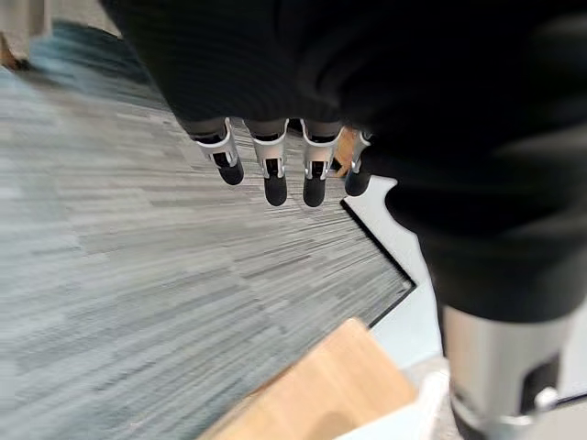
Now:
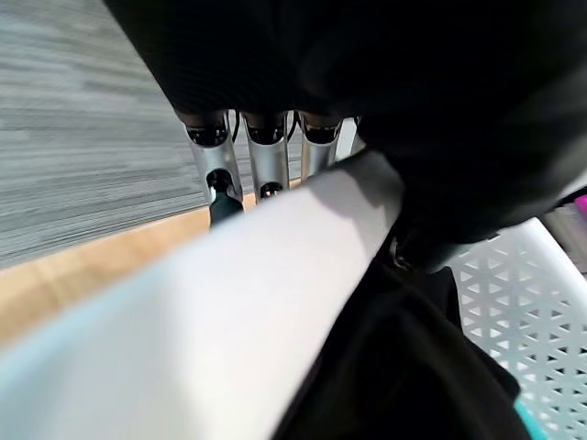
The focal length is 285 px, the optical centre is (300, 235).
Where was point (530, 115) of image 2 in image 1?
out of view
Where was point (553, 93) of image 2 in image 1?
out of view
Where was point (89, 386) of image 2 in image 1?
out of view
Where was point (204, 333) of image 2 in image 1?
out of view
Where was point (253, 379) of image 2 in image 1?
out of view
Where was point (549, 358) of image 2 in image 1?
out of view
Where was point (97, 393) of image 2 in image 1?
out of view
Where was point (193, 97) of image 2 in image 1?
on the gripper
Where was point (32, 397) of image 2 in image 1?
out of view
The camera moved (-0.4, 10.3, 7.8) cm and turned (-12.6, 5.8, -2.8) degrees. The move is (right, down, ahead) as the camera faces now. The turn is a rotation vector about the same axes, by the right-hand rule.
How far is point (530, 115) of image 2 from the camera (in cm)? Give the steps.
In image 1: out of view, so can't triangulate
Depth by eye ≈ 4.9 cm
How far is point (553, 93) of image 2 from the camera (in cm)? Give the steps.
In image 1: out of view, so can't triangulate
Depth by eye ≈ 4.6 cm
